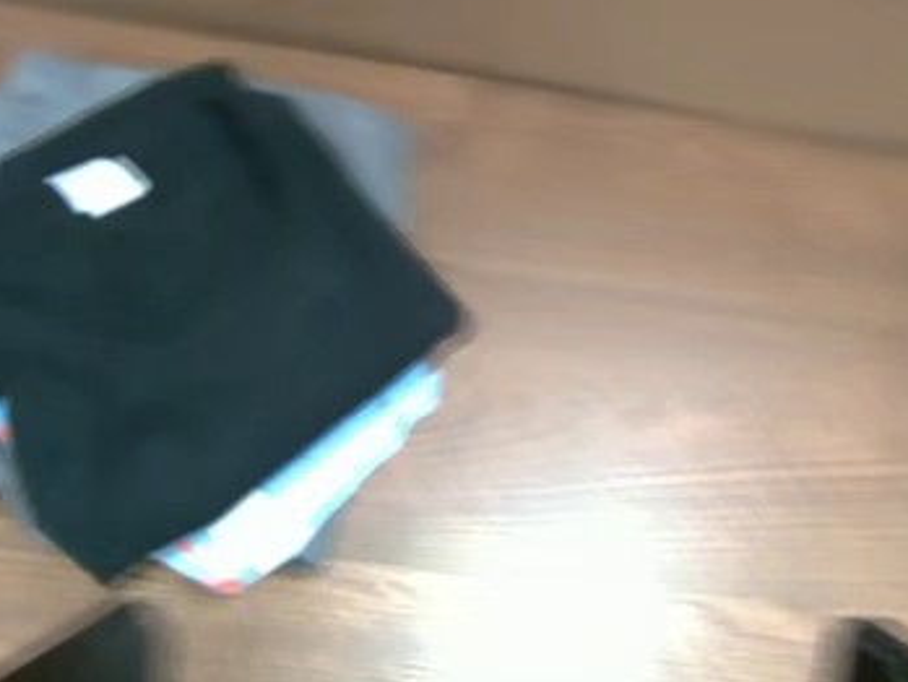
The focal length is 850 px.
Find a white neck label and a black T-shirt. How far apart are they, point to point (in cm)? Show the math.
White neck label: pixel (100, 186), depth ≈ 40.3 cm
Black T-shirt: pixel (162, 303), depth ≈ 40.0 cm
Offset in the image plane ≈ 6.4 cm
Depth offset = 40.3 - 40.0 = 0.3 cm
Distance = √(offset in the image plane² + depth offset²) = √(6.4² + 0.3²) = 6.4 cm
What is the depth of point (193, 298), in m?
0.405
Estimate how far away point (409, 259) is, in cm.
45.1
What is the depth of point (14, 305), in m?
0.370
